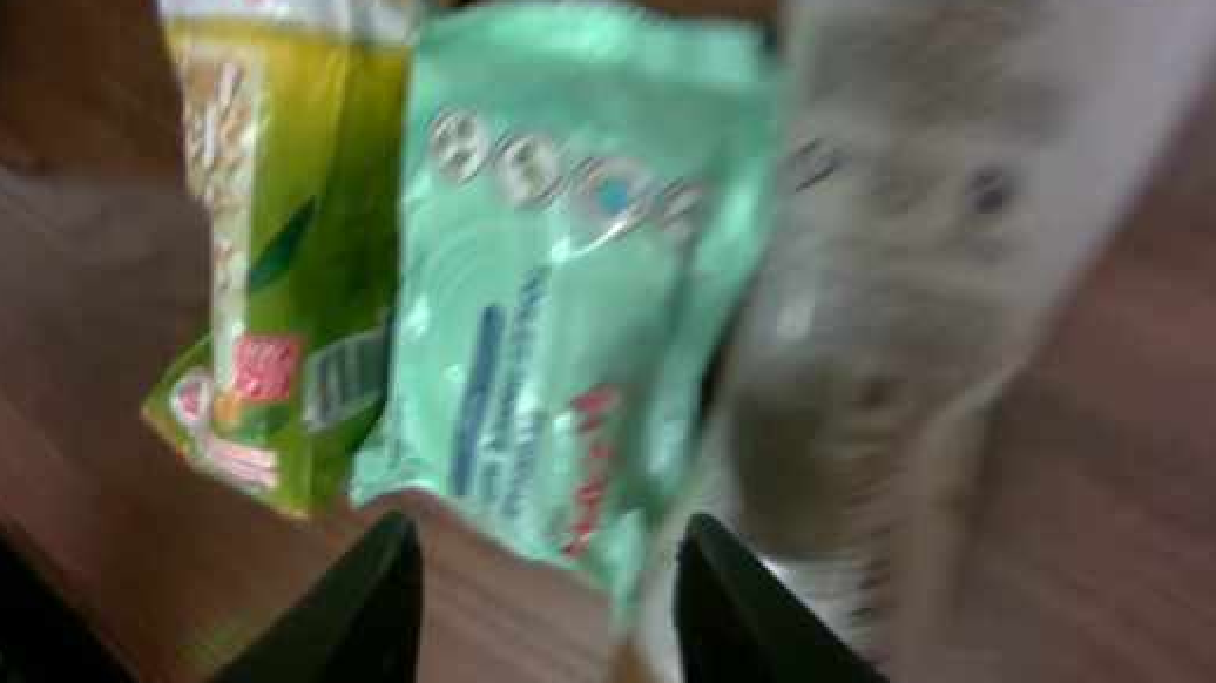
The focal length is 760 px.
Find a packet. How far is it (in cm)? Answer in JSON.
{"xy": [590, 137], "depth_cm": 13.0}
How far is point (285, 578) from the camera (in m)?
0.252
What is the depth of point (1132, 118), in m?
0.111
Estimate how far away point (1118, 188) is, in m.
0.115
